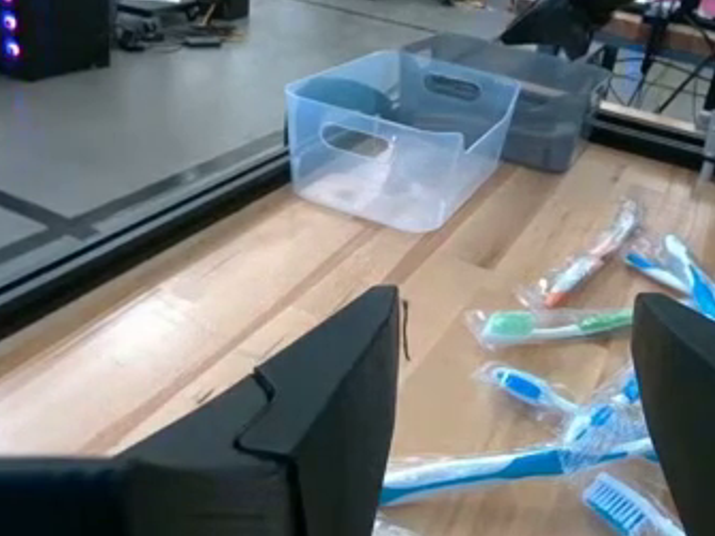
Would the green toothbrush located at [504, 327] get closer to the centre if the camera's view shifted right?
Yes
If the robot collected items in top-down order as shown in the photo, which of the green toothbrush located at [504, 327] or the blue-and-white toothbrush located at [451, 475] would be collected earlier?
The green toothbrush
